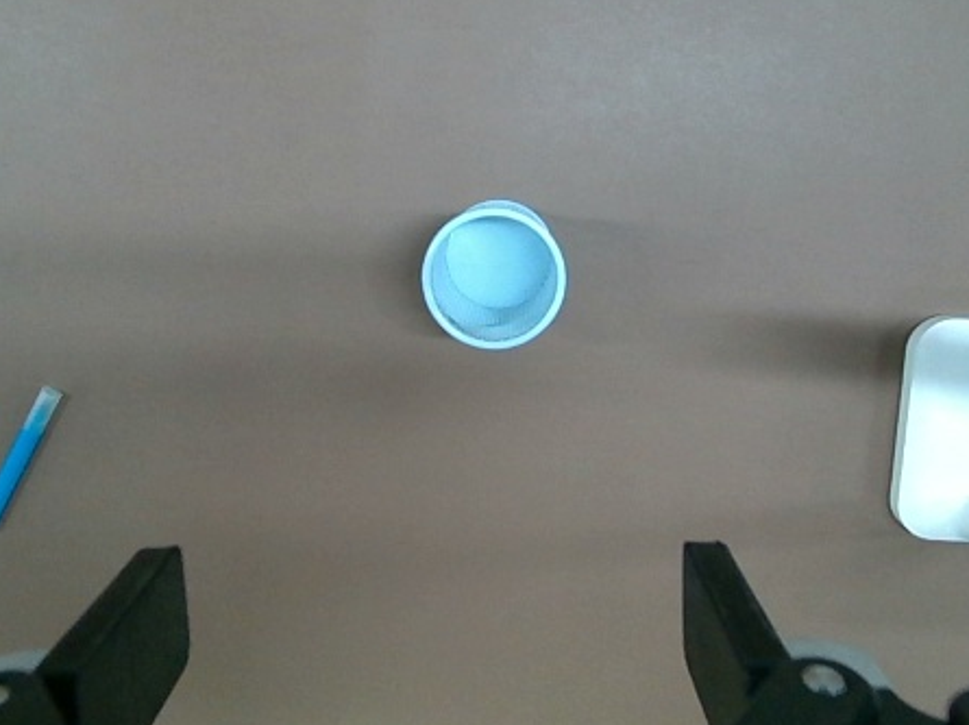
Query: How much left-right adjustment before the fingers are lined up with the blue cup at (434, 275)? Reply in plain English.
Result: Close to 2.3 cm left.
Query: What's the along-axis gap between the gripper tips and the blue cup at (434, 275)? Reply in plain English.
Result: That'd be 39.8 cm.
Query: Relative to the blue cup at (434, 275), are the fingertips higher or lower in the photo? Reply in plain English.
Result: In the photo, the fingertips appear lower than the blue cup at (434, 275).
